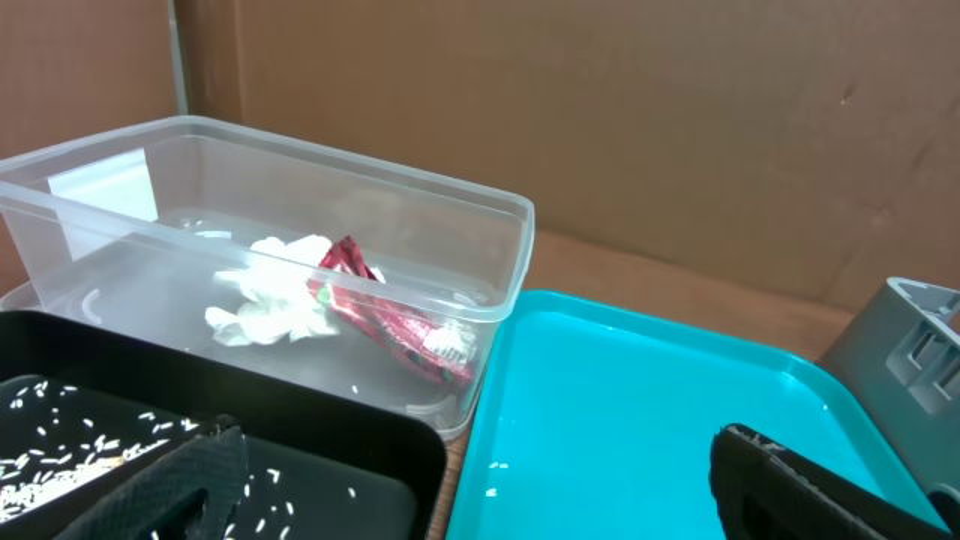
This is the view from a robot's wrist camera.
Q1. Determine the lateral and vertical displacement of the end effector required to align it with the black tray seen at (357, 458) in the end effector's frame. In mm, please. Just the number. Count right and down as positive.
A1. -69, +140

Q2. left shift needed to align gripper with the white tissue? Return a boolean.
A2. True

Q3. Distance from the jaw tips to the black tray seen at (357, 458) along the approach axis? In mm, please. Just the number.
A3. 126

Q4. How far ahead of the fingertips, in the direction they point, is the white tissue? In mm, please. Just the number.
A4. 182

